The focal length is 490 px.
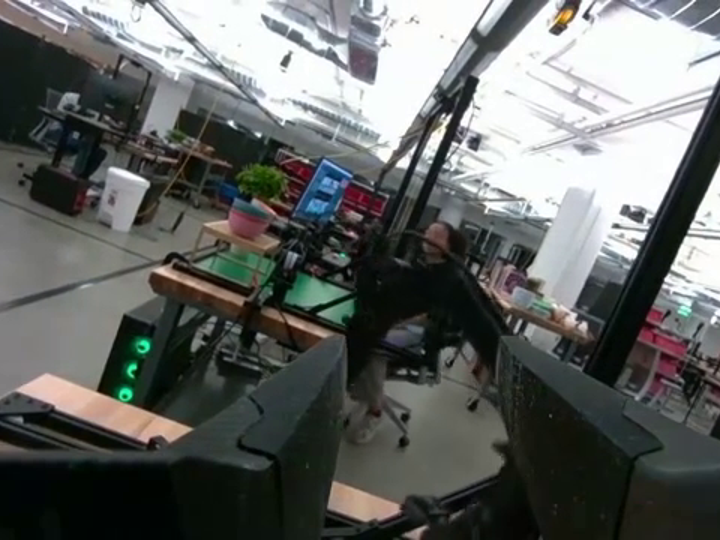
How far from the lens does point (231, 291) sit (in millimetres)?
1815

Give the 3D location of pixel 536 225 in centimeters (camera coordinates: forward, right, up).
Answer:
(560.7, 207.5, 52.0)

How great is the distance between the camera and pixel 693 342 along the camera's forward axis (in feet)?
16.613

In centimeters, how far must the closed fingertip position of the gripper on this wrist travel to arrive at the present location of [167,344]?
206.1

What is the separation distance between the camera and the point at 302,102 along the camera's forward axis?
18.730ft

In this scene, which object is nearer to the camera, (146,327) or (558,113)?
(146,327)

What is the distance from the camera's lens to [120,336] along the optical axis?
2145 mm

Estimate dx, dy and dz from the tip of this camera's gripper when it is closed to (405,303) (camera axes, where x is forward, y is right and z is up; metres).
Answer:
(0.488, 0.041, -0.022)

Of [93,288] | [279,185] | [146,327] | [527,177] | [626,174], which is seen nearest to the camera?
[146,327]

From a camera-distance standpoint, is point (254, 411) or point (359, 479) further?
point (359, 479)

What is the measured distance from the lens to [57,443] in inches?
26.19

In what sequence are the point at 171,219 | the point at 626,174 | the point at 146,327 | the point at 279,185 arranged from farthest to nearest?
the point at 171,219
the point at 626,174
the point at 279,185
the point at 146,327

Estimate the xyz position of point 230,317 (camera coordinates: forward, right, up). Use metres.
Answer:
(1.681, -0.441, -0.162)

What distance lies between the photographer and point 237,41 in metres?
5.702

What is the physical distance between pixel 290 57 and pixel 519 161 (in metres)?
2.891

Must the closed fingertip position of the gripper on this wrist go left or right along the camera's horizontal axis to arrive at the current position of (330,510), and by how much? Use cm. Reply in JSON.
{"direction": "left", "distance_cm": 6.1}

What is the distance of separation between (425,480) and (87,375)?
1.957m

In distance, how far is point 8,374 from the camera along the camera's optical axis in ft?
7.745

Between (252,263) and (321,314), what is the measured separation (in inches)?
15.30

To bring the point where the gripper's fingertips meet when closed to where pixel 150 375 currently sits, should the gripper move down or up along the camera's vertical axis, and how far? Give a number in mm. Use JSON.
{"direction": "down", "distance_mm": 419}

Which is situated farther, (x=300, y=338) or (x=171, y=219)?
(x=171, y=219)

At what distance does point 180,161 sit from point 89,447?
5778 mm

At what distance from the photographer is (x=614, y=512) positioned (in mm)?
61

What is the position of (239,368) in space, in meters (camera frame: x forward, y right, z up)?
(2.925, -0.715, -0.586)

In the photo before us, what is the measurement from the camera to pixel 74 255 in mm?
4223

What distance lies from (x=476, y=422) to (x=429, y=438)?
757mm

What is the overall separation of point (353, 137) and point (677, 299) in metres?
4.128
